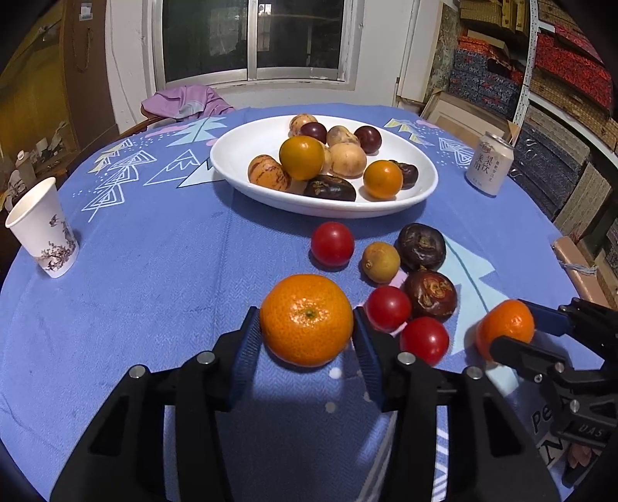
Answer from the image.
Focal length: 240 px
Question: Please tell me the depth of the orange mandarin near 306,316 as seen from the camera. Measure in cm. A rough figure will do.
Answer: 10 cm

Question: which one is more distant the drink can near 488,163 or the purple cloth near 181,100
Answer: the purple cloth

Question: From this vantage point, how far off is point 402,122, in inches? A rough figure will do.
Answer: 17 in

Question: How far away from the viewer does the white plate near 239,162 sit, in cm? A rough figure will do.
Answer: 25 cm

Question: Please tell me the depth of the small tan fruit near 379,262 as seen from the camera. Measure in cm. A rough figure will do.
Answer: 15 cm

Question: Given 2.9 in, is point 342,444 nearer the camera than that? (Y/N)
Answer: N

